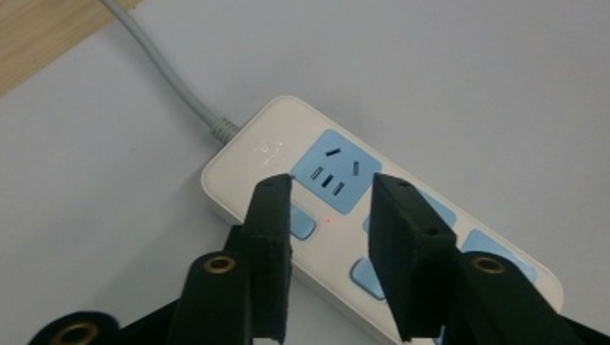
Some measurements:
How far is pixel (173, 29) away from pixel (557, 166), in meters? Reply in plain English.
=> The Euclidean distance from pixel (173, 29) to pixel (557, 166) measures 0.257 m.
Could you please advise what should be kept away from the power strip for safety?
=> Water and other liquids
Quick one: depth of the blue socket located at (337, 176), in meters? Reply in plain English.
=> The distance from the camera to the blue socket located at (337, 176) is 0.178 m.
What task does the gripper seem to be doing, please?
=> Reaching toward a power strip
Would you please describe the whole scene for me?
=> A white power strip with blue socket panels and blue switches lies on a pale surface, with a grey cable running from one end. The two dark fingers of a gripper are held open in front of it. A patch of wood-like surface shows in the upper left corner.
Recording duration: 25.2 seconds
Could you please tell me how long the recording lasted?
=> The recording lasted 25.2 seconds.
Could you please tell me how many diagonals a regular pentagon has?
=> Five diagonals
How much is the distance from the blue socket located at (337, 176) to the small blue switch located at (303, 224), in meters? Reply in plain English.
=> The direct distance between the blue socket located at (337, 176) and the small blue switch located at (303, 224) works out to 0.029 m.
